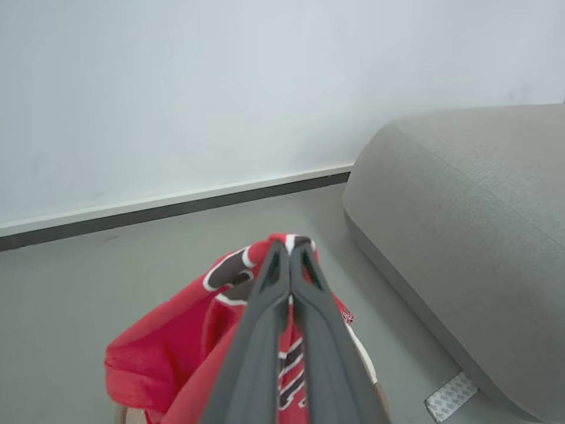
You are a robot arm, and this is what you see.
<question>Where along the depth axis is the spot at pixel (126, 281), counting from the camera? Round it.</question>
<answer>The z-distance from the camera to the spot at pixel (126, 281) is 59 cm.</answer>
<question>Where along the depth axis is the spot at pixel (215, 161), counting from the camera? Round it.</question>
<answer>The z-distance from the camera to the spot at pixel (215, 161) is 71 cm.</answer>
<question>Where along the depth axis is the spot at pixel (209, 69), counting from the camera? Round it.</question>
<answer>The z-distance from the camera to the spot at pixel (209, 69) is 57 cm.</answer>
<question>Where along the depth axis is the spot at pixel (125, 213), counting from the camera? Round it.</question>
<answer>The z-distance from the camera to the spot at pixel (125, 213) is 69 cm.</answer>
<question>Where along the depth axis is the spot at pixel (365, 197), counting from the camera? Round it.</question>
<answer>The z-distance from the camera to the spot at pixel (365, 197) is 62 cm.</answer>
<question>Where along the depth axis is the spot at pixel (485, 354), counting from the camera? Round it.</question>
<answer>The z-distance from the camera to the spot at pixel (485, 354) is 43 cm.</answer>
